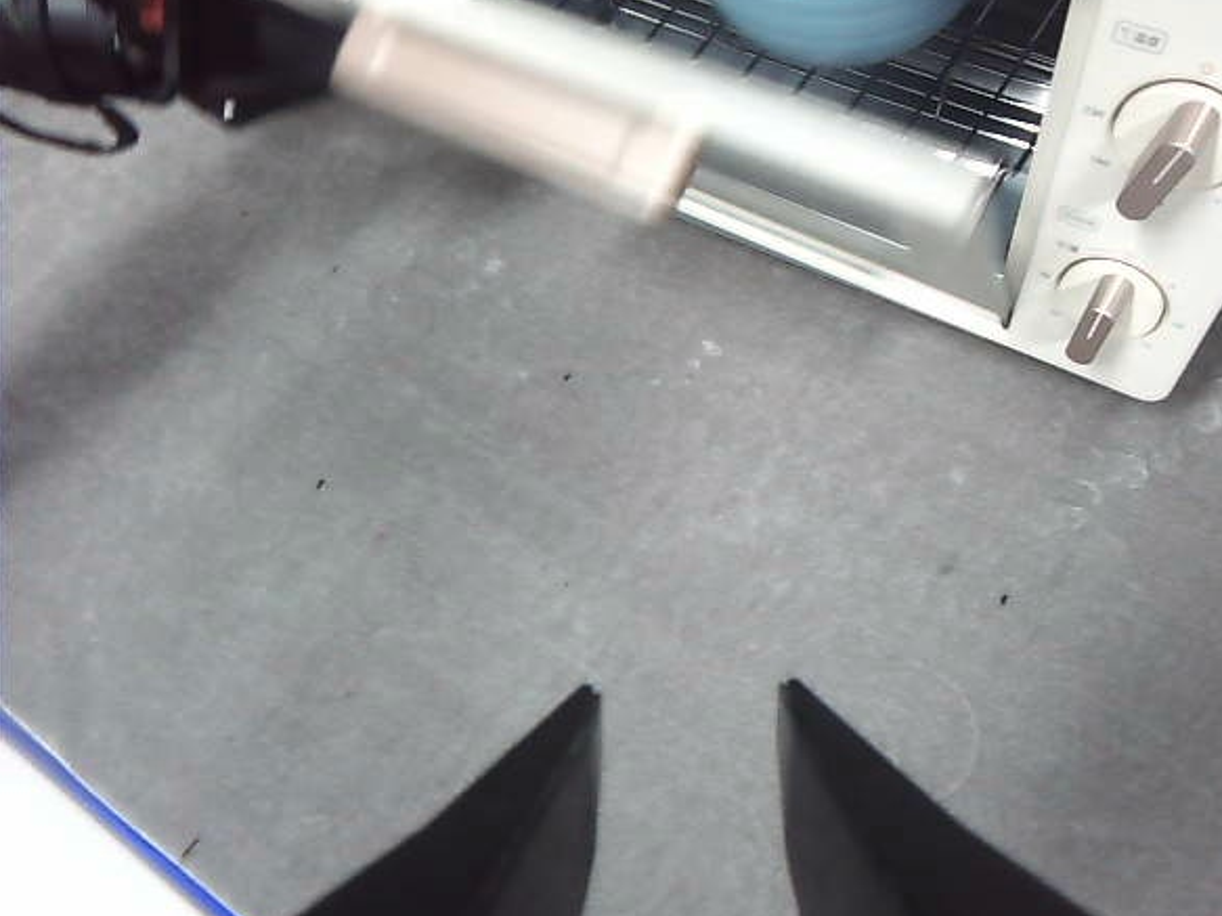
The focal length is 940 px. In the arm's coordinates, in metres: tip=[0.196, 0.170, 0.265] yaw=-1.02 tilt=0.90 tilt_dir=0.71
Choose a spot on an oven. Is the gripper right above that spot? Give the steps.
Oven: pixel (1172, 263)
Going straight down, the gripper lands at: (815, 910)
Gap right in the image ≈ 0.130 m
Gap up in the image ≈ 0.177 m
Image right, in the arm's axes = (cos(yaw), sin(yaw)) = (cos(-1.02), sin(-1.02)) = (0.523, -0.852)
Image up, in the arm's axes = (-sin(yaw), cos(yaw)) = (0.852, 0.523)
Move = gap right × image right + gap up × image up = 0.130 × (0.523, -0.852) + 0.177 × (0.852, 0.523) = (0.219, -0.018) m
New position = tip + move = (0.196, 0.170) + (0.219, -0.018) = (0.415, 0.152) m
Distance to move = √(0.219² + (-0.018)²) = 0.220 m
Lined up (within 0.02 m)? 0.220 ≥ 0.02, so no
